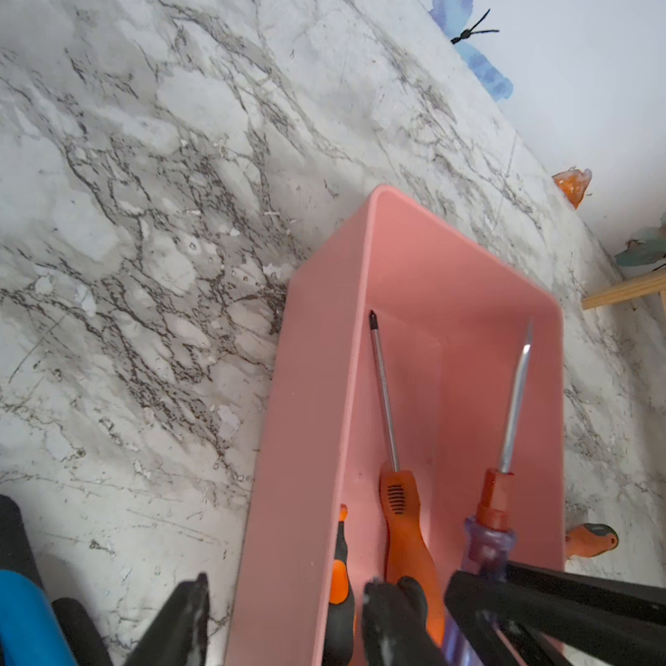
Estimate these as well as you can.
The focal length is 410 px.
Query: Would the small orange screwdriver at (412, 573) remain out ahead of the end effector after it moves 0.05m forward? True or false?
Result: true
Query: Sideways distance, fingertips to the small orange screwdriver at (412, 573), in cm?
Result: 7.2cm right
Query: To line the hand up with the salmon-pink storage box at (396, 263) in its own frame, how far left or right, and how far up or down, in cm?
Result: 6.2cm right, 3.2cm up
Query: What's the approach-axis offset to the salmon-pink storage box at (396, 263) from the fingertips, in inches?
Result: ~6.6in
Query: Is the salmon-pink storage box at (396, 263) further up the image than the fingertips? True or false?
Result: true
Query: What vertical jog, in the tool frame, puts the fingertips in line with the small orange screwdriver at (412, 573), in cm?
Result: 11.5cm down
